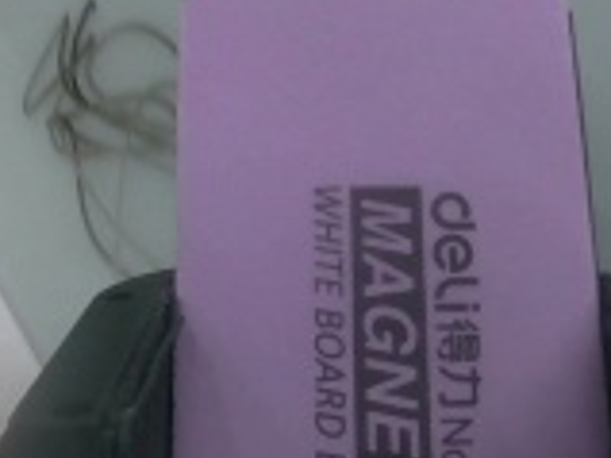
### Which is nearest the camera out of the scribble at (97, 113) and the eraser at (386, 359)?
The eraser

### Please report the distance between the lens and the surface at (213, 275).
84 mm

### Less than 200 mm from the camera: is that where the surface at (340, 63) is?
Yes

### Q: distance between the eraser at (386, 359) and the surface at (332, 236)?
13 mm

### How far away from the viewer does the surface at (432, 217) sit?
84 mm

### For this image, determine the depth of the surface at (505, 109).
87 mm

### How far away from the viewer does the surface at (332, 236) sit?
84 mm

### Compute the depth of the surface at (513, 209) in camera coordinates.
84 mm

